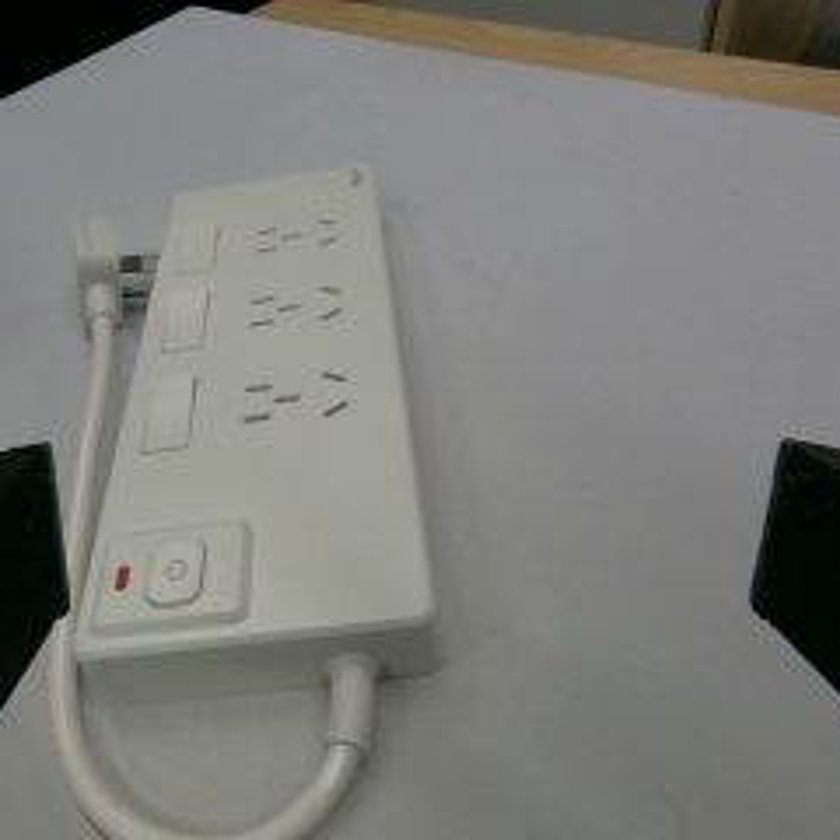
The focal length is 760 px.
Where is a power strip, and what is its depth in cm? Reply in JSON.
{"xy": [264, 558], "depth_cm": 18.5}
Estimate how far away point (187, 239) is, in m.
0.294
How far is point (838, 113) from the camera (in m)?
0.370
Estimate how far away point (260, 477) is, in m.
0.204
